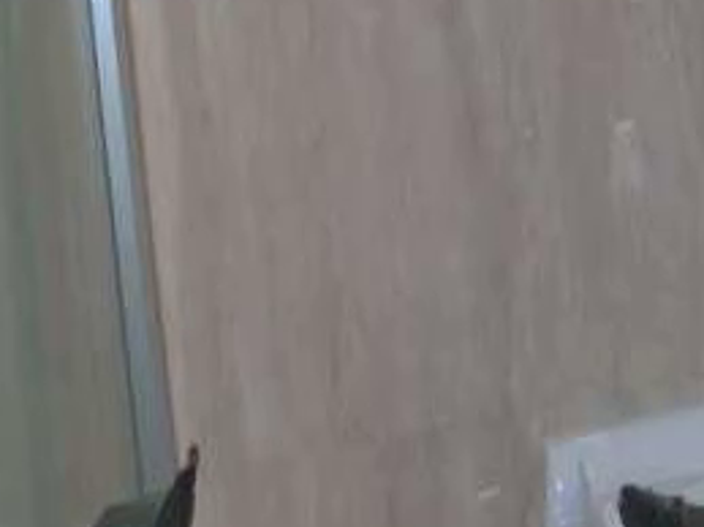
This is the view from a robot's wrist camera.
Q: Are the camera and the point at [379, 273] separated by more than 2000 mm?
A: No
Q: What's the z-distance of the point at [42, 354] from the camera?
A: 834 mm
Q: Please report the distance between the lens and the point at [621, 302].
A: 928 mm
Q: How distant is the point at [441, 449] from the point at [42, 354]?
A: 402 mm
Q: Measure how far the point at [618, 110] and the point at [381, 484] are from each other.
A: 393 mm
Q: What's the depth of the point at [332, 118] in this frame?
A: 974 mm
